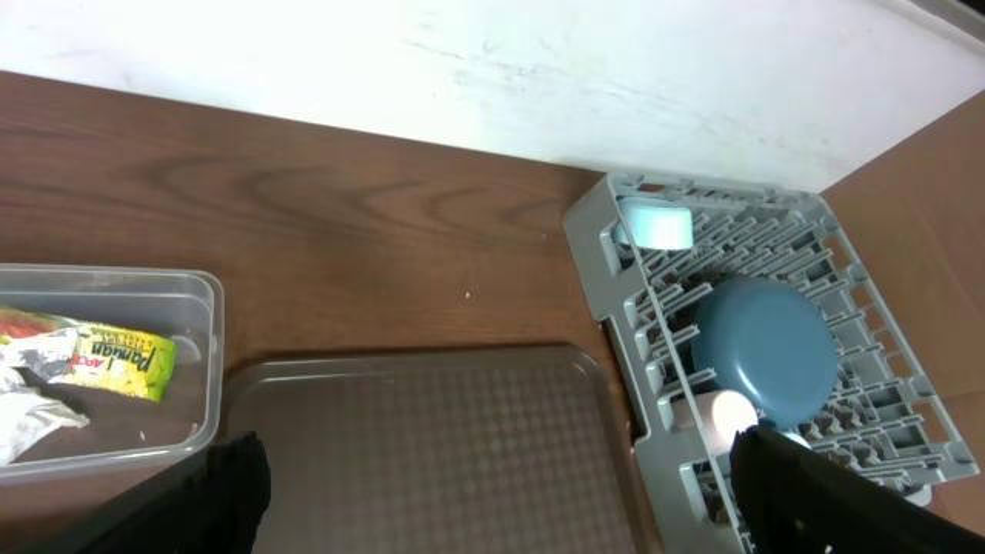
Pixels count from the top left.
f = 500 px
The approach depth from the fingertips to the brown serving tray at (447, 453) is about 0.292 m.
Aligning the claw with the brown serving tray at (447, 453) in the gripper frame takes 0.048 m left and 0.296 m down.
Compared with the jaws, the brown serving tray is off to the left.
